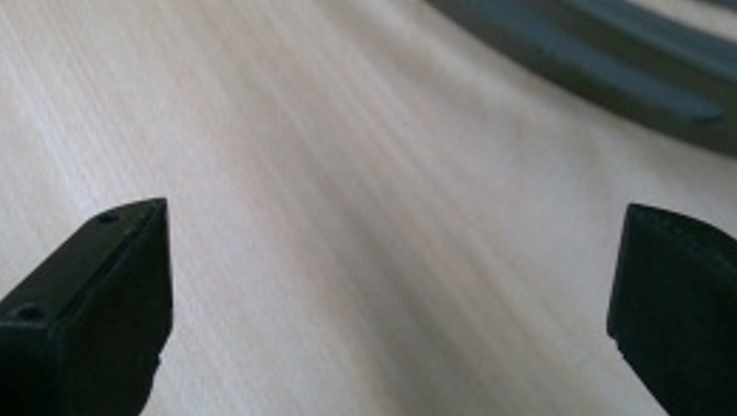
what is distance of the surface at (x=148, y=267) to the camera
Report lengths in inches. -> 3.3 in.
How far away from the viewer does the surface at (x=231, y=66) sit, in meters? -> 0.158 m.
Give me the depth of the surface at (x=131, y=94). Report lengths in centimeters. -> 15.9 cm.
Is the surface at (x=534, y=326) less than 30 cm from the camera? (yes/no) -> Yes.
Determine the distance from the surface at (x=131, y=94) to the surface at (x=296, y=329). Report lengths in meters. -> 0.075 m.
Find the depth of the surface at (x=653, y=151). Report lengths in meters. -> 0.151 m.
